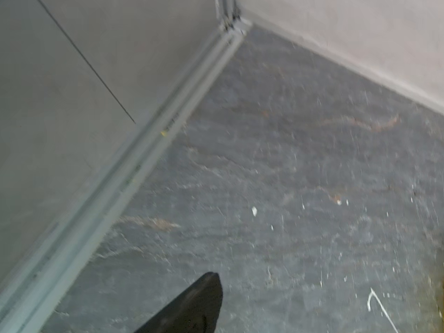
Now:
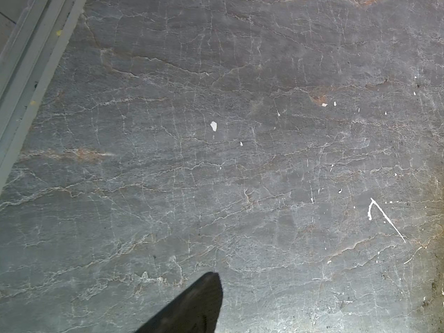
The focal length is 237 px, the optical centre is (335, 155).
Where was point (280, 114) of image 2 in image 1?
[304, 206]
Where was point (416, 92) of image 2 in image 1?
[413, 198]
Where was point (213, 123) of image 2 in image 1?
[254, 209]
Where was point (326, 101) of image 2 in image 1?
[340, 199]
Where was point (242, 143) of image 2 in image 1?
[272, 227]
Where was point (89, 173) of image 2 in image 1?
[159, 238]
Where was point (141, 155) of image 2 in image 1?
[198, 229]
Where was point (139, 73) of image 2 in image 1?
[210, 167]
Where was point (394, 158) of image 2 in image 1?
[392, 254]
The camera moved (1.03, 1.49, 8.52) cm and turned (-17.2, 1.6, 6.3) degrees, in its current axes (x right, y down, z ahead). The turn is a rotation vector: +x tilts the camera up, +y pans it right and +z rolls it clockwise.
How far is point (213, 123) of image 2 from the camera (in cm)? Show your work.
In image 1: (254, 209)
Lens distortion: small
Without the rotation = (254, 209) rotated by (17.2, -1.6, -6.3) degrees = (251, 146)
Parallax in x = 251 − 213 = 38 px
Pixels from centre = 251 − 335 = -84 px
Depth = (focal length × move right − pixels from centre × move ahead) / parallax = (237 × 1.03 − (-84) × 8.52) / 38 = (244.11 − (-715.68)) / 38 = 959.79 / 38 = 25.3 cm
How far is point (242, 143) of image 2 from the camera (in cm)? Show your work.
In image 1: (272, 227)
Lens distortion: small, but non-square pixels can throw off triangulation
Estimated depth ≈ 26.4 cm
